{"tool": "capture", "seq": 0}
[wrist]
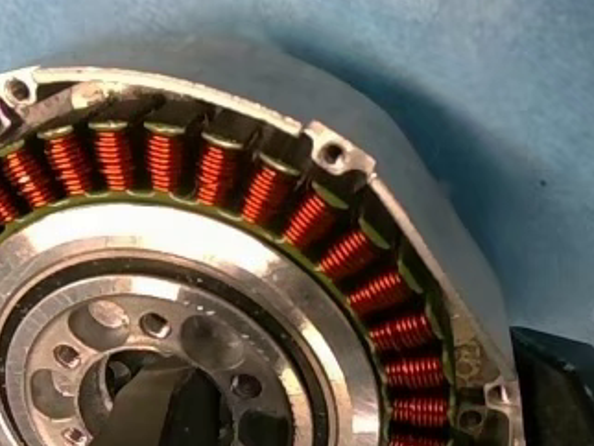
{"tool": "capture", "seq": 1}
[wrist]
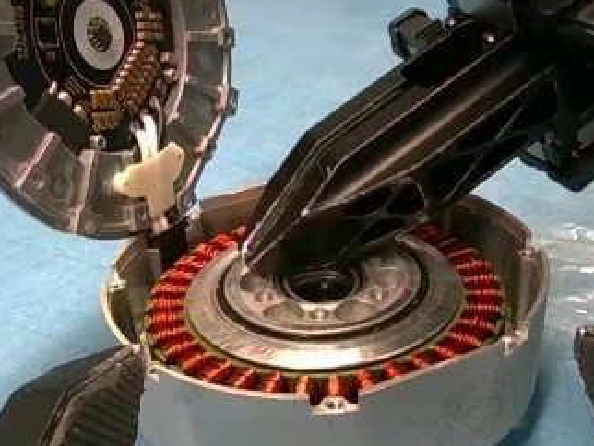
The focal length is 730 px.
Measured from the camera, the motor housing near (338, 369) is 13.2 centimeters away.
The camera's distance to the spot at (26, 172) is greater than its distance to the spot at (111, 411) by 5.0 centimeters.
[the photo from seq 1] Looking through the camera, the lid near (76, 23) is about 15.6 centimeters away.
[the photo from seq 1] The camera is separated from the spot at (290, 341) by 14.0 centimeters.
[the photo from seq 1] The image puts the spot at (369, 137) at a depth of 15.0 centimeters.
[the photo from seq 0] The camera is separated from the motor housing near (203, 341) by 9.5 centimeters.
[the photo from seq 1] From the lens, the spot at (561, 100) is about 15.2 centimeters away.
